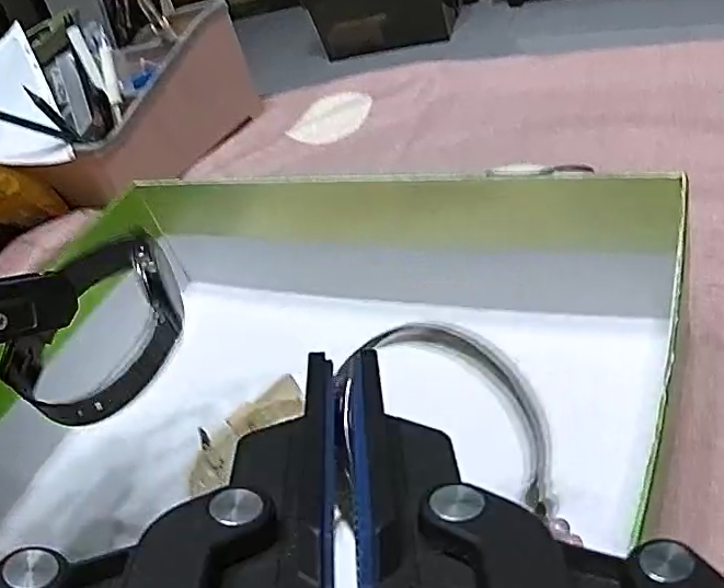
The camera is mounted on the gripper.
**Say which is more distant from the camera: pixel (345, 165) or pixel (15, 302).**
pixel (345, 165)

**Is pixel (83, 347) nearer to the point the photo was taken from than pixel (70, 181)?**
yes

**Could you estimate how far pixel (682, 516) is from the camera?**
20.1 centimeters

